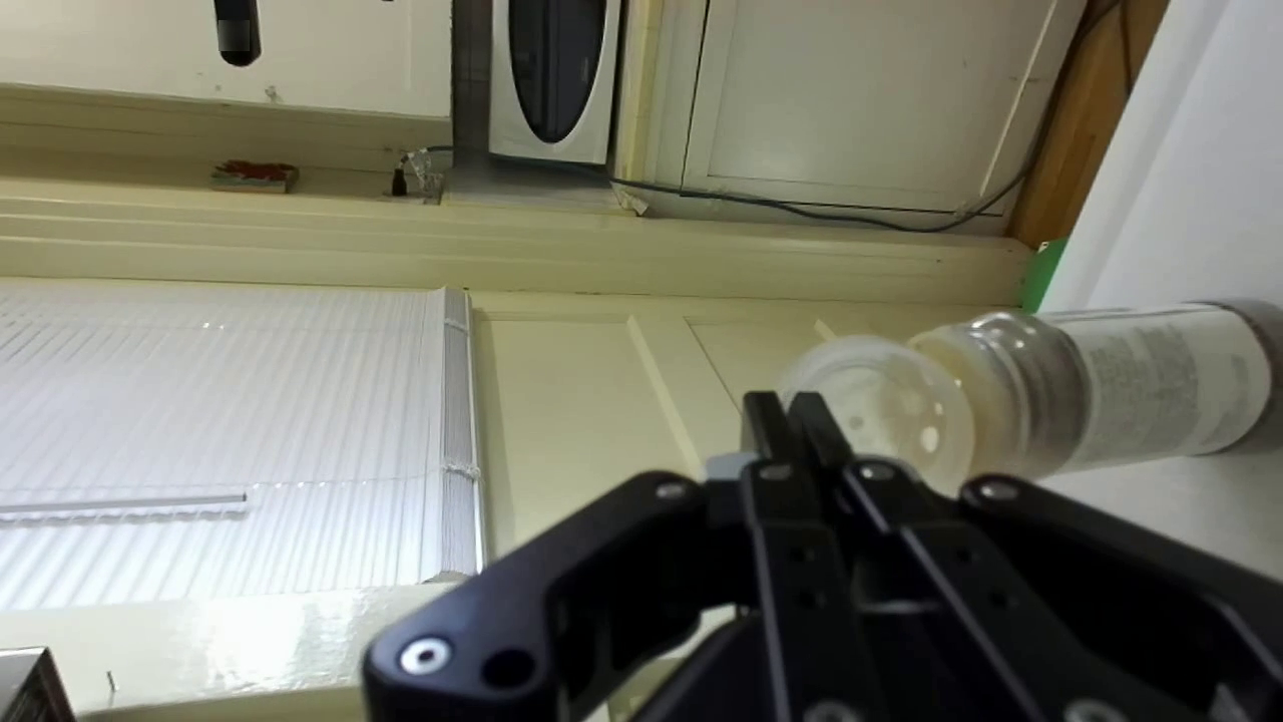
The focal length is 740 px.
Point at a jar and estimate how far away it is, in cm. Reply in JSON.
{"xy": [1152, 385], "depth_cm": 18.6}
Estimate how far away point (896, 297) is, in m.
1.619
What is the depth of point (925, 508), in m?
0.115
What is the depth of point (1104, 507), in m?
0.264
